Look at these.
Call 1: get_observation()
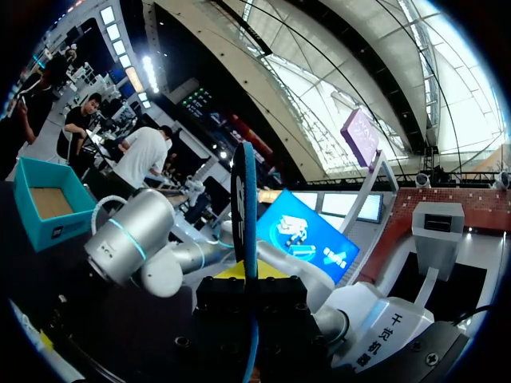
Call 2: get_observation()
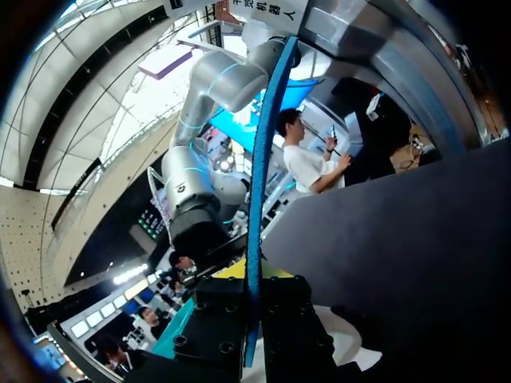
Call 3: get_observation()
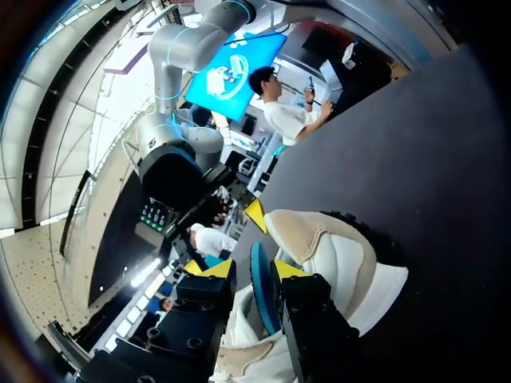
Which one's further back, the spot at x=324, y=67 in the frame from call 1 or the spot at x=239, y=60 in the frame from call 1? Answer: The spot at x=239, y=60 in the frame from call 1.
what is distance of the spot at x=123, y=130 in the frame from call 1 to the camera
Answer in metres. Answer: 3.02 m.
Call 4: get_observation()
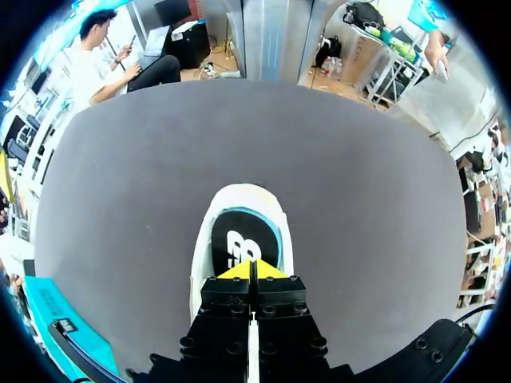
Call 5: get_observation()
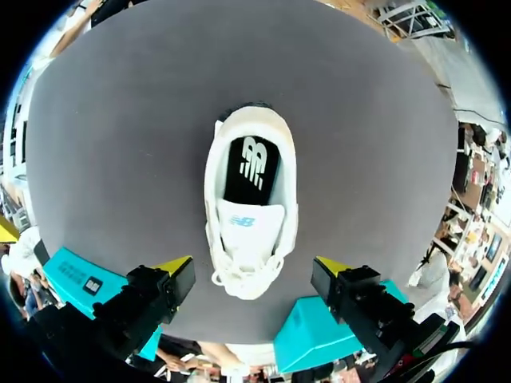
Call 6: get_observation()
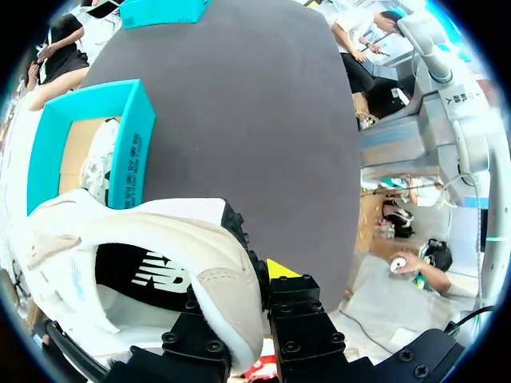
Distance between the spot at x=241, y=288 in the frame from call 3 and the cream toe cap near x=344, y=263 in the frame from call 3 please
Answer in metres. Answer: 0.48 m.
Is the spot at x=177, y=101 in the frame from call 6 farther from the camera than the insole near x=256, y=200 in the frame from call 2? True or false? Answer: True.
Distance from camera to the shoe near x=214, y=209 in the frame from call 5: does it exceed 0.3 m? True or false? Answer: False.
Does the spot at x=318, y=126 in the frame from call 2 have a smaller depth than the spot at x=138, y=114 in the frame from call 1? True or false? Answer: True.
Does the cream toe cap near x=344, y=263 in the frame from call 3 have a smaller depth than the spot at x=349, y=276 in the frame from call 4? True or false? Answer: True.
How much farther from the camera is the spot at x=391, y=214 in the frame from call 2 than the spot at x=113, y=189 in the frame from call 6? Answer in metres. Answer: 0.05 m.
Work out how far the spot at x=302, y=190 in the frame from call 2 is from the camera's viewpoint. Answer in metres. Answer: 1.17 m.
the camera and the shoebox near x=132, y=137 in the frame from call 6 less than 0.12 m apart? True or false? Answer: False.
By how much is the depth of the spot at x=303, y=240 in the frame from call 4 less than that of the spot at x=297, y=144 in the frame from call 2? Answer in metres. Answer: 1.00 m.
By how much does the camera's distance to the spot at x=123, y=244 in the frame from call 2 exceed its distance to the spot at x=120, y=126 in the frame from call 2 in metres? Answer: 1.06 m.
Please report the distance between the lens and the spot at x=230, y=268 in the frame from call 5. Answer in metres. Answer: 0.19 m.
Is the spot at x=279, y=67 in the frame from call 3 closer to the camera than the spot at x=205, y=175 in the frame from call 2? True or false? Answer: False.
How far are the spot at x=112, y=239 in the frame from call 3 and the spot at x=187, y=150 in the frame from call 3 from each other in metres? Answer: 6.33 m.
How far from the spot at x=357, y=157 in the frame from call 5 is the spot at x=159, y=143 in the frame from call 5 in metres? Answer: 0.31 m.
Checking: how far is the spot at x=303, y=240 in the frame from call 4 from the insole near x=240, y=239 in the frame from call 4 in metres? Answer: 0.12 m.
